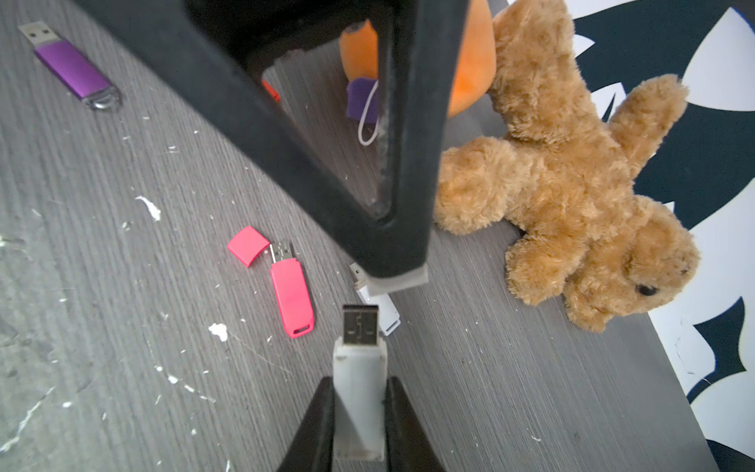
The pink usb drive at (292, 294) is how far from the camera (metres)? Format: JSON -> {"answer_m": 0.160}
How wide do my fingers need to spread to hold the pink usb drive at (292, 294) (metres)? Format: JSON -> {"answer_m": 0.018}
